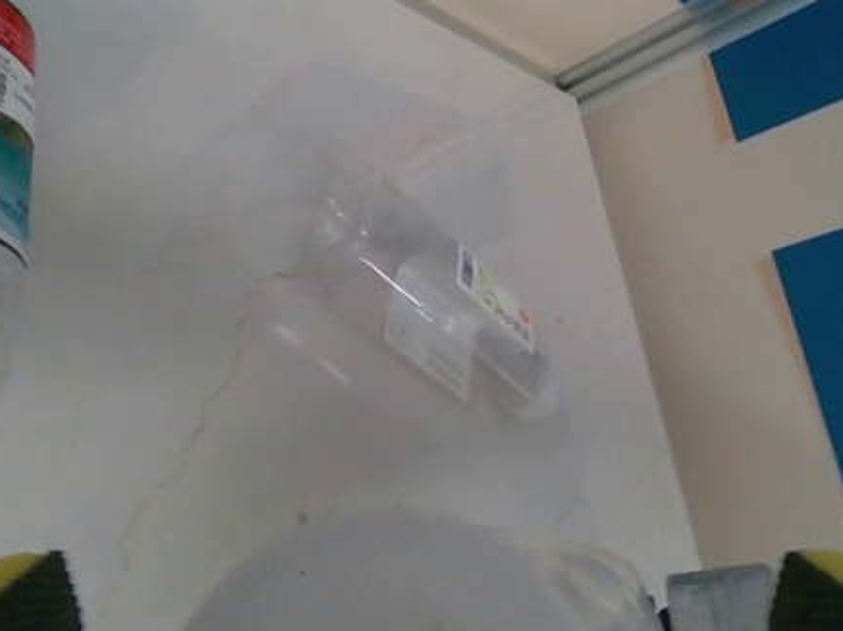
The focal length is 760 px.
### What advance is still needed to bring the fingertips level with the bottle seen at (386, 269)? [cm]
35.6

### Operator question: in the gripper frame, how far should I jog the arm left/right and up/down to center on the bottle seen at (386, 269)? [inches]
left by 0.6, down by 4.2

